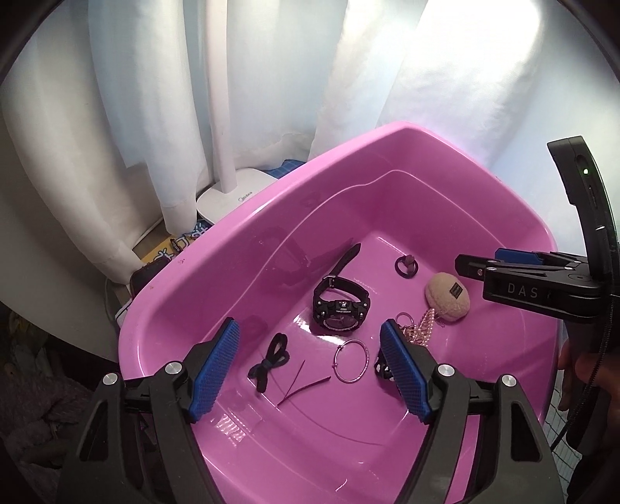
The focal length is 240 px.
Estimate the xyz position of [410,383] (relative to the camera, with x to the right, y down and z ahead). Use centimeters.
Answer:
(3.8, 4.6, 7.4)

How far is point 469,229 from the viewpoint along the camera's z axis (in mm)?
262

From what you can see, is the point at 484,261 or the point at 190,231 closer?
the point at 484,261

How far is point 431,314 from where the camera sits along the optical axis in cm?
28.9

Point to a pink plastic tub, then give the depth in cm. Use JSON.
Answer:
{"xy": [445, 155], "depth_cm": 23.1}

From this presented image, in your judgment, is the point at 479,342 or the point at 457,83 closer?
the point at 457,83

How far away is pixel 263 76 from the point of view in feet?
0.835

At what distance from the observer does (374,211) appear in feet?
1.054

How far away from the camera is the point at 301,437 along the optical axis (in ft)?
0.700

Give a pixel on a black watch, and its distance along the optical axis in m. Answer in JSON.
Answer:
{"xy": [340, 306], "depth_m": 0.247}

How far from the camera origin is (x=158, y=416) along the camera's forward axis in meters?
0.049

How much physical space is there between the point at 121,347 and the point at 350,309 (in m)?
0.212

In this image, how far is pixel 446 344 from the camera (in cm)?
28.3

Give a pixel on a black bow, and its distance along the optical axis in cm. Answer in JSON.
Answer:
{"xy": [269, 363], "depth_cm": 24.9}

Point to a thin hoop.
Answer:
(350, 361)

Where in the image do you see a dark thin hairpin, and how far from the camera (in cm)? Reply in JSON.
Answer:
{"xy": [306, 387], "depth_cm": 24.7}

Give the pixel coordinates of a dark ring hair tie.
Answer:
[406,266]

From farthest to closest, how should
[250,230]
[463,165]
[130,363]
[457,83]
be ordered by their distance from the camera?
[463,165]
[457,83]
[250,230]
[130,363]

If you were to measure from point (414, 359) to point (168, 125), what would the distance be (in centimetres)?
29.6

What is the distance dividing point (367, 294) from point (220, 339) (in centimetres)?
21.0

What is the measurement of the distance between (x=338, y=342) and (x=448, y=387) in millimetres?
227

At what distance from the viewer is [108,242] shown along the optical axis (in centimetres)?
22.3

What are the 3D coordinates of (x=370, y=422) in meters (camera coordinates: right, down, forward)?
(0.072, 0.193, 0.229)
